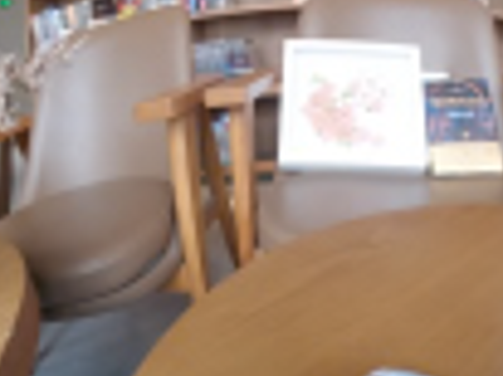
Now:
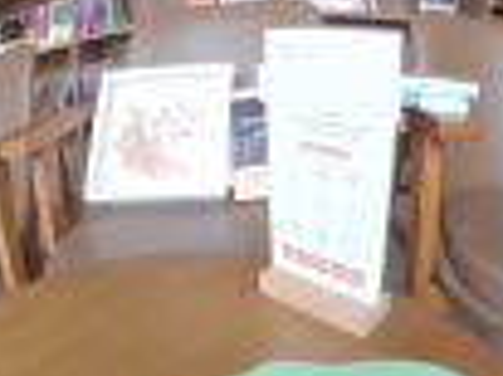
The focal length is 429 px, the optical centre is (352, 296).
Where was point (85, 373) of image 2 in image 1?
[498, 293]
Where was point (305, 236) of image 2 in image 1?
out of view
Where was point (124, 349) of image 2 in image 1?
out of view
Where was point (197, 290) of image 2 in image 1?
out of view
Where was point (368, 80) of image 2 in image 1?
out of view
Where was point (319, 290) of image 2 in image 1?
out of view
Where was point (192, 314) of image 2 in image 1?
out of view
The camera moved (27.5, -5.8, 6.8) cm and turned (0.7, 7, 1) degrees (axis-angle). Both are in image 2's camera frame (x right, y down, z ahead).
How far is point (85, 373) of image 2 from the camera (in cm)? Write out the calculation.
Match in image 1: (498, 293)
Lens distortion: too large to triangulate
Depth: about 27.2 cm
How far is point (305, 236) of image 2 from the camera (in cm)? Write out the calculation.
Match in image 1: out of view, so can't triangulate
Depth: about 33.3 cm
